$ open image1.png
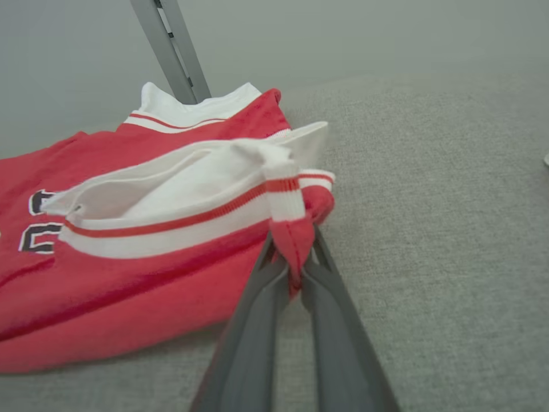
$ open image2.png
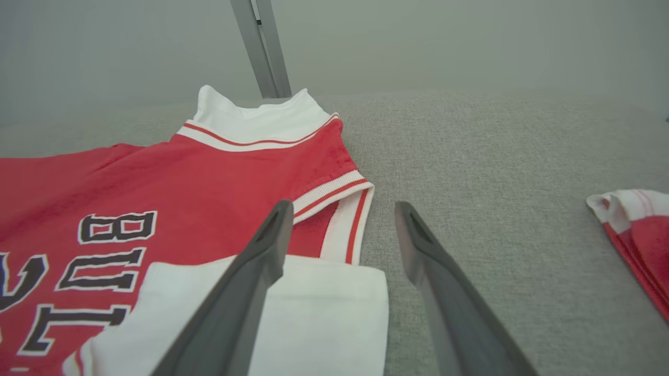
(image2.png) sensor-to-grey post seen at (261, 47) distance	22 inches
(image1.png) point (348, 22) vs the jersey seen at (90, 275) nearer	The jersey seen at (90, 275)
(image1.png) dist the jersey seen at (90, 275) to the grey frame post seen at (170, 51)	22 inches
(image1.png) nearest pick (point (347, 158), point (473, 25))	Point (347, 158)
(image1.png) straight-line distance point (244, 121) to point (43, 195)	6 inches
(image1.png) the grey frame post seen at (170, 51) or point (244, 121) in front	Point (244, 121)
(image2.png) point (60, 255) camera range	7 inches
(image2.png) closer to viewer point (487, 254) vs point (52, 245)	Point (487, 254)
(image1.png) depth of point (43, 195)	8 inches
